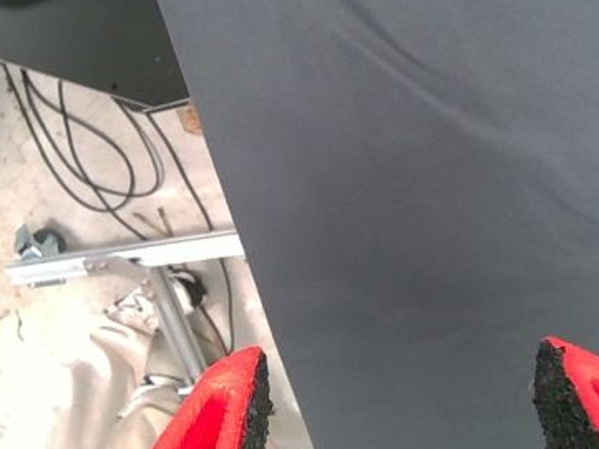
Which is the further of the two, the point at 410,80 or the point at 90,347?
the point at 90,347

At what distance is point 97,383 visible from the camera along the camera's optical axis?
49.58 inches

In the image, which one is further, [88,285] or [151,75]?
[88,285]

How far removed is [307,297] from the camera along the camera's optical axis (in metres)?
0.273

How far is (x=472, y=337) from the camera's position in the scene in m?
0.260

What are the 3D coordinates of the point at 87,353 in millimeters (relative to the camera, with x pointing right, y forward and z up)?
(-418, 1297, -255)

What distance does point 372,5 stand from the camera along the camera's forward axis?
8.37 inches

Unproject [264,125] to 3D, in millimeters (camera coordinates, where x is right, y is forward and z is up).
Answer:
(-13, 243, 38)

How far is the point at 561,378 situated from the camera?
0.279ft

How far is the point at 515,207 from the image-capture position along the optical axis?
9.09 inches

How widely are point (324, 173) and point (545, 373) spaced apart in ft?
0.524

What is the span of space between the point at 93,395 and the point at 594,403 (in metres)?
1.274

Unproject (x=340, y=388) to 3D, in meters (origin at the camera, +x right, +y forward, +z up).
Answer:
(0.019, 0.290, -0.074)

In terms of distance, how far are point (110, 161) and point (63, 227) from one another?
0.692ft

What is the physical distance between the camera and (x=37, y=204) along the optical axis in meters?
1.418

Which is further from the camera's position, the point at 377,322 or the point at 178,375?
the point at 178,375

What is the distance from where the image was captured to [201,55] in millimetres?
236

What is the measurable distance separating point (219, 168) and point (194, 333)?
122.0 centimetres

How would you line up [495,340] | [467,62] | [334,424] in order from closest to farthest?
[467,62], [495,340], [334,424]

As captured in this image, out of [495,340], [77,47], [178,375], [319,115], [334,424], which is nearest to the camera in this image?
[319,115]

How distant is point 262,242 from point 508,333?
107 mm

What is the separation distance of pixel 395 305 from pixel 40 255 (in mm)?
1248

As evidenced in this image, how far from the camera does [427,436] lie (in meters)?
0.290
